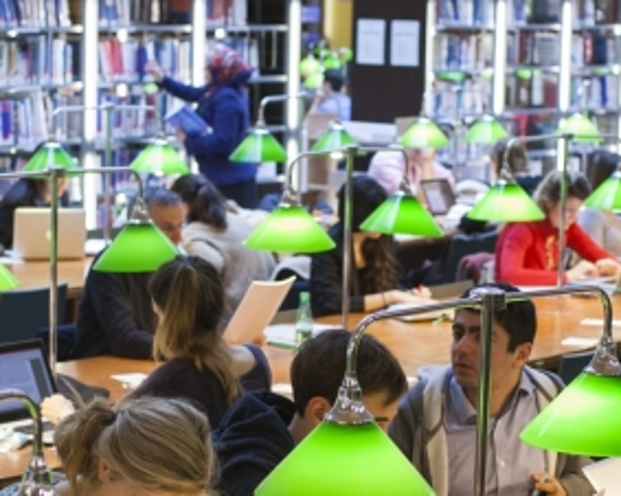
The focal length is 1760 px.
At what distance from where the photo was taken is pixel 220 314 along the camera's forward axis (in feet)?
15.5

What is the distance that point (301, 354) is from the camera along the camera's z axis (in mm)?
3635

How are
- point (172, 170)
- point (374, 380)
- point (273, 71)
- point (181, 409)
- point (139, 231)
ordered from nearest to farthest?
point (181, 409) < point (374, 380) < point (139, 231) < point (172, 170) < point (273, 71)

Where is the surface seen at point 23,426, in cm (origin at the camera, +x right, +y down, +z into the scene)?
(-81, 50, 497)

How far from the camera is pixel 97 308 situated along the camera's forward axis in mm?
6214

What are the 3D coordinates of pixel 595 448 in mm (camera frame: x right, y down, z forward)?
(481, 339, 2941)

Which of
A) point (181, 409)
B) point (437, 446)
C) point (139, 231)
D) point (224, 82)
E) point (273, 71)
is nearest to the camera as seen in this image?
point (181, 409)

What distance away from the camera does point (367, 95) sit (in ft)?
41.8

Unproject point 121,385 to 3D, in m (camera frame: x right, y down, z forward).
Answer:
(-0.61, 0.44, 5.67)

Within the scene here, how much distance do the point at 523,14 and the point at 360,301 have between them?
695cm

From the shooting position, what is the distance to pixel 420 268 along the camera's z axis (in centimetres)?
932

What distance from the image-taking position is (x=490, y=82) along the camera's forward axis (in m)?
13.3

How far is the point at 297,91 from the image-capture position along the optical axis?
1276 cm

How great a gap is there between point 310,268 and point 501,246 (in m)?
0.90

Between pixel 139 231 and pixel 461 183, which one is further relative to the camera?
pixel 461 183

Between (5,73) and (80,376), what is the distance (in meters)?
5.50

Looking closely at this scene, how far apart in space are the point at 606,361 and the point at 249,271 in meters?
4.44

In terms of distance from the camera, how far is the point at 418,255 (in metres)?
9.69

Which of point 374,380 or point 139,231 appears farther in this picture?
point 139,231

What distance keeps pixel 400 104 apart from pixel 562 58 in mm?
1708

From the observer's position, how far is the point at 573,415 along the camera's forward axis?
118 inches

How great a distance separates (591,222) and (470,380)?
15.1 feet

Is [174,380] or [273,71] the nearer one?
[174,380]
